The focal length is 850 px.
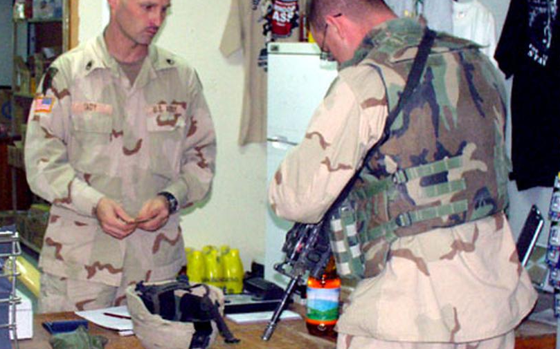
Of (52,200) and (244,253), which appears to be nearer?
(52,200)

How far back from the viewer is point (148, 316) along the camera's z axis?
2.01m

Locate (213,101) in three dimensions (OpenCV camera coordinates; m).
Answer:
(-0.45, -0.50, 5.76)

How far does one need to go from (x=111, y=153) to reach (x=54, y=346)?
1044 millimetres

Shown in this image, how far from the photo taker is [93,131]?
292 cm

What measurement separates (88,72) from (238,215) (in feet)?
9.98

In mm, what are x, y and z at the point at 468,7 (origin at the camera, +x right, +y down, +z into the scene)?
(847, -754, 3810)

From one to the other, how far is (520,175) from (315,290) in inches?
48.3

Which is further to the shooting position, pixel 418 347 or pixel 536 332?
pixel 536 332

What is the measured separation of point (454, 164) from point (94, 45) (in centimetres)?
163

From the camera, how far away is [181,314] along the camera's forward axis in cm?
212

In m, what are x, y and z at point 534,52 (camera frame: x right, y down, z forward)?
(0.99, -0.47, 3.28)

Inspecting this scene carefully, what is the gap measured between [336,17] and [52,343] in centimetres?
104

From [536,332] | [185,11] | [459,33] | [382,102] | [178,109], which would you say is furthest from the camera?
[185,11]

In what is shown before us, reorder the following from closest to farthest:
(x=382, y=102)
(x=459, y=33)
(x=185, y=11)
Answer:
1. (x=382, y=102)
2. (x=459, y=33)
3. (x=185, y=11)

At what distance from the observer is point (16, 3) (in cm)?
738

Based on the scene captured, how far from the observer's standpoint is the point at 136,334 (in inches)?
82.7

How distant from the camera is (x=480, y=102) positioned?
190 centimetres

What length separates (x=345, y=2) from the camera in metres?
1.99

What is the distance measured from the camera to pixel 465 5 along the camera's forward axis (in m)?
3.84

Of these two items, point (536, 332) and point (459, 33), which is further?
point (459, 33)

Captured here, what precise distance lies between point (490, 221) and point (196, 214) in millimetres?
3969

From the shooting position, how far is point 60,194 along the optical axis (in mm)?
2826
